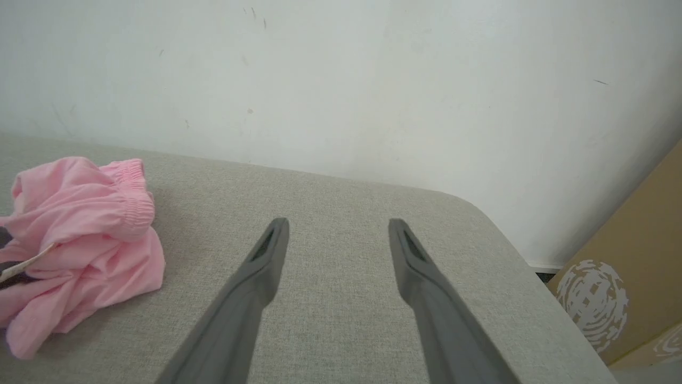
[request] Tell me the distance from the viewpoint to the surface at (495,254). [centimetres]
[reply] 33.9 centimetres
[request] Find which of the surface at (295,124) and the surface at (325,40) lies farther from the camera.
[reply] the surface at (295,124)
[request] Give the depth of the surface at (620,257) relative to the camera. [centimetres]
[reply] 55.5 centimetres
